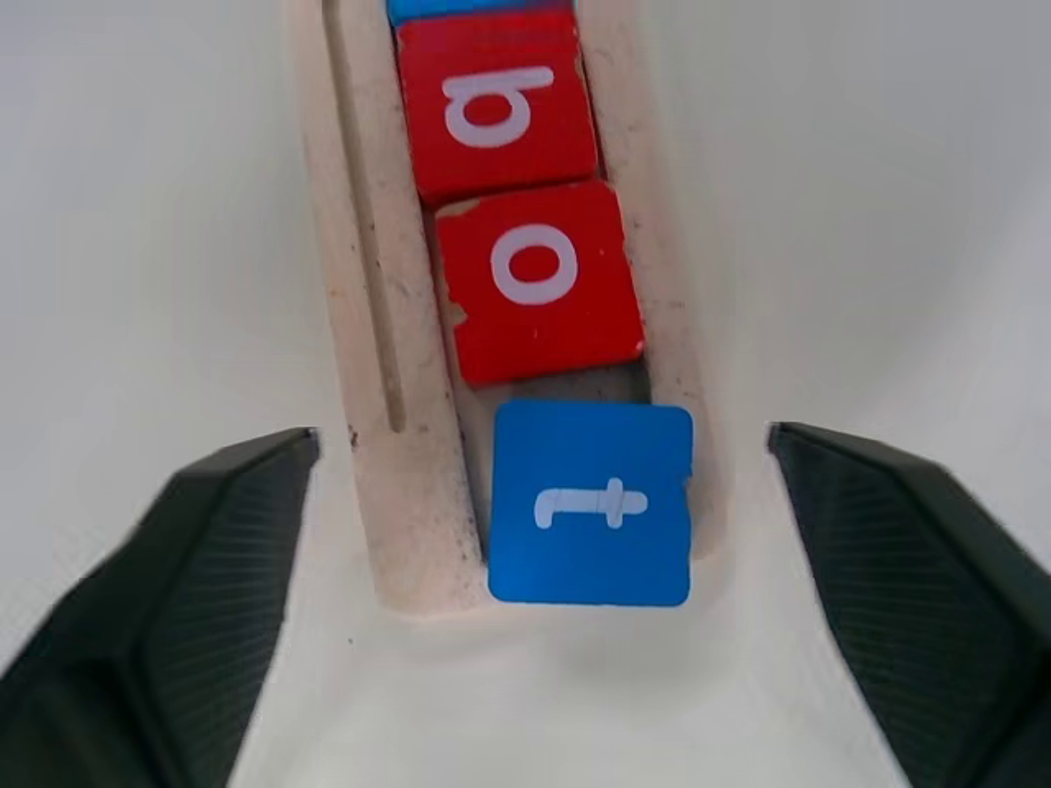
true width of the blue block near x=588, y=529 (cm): 2.9
